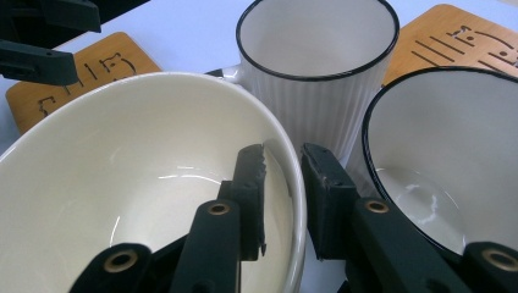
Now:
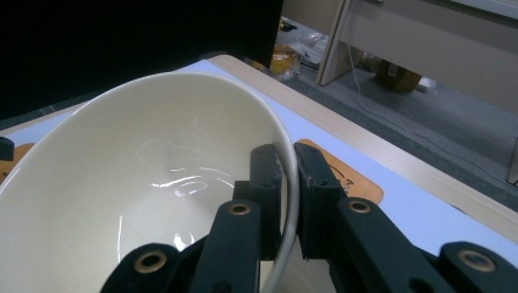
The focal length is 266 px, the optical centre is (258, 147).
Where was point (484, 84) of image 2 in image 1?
out of view
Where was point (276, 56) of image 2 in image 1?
out of view
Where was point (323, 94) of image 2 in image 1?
out of view
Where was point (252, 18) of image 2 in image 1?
out of view
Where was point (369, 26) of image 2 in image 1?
out of view
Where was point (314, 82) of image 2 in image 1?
out of view
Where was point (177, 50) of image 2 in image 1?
out of view
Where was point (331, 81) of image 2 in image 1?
out of view
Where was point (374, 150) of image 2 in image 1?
out of view
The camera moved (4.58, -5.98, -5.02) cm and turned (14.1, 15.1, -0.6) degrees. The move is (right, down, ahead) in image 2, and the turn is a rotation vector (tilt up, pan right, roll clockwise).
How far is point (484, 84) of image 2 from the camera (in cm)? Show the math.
Match in image 1: out of view, so can't triangulate
Depth by eye ≈ 125.1 cm
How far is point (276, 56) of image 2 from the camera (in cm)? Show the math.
Match in image 1: out of view, so can't triangulate
Depth by eye ≈ 190.7 cm
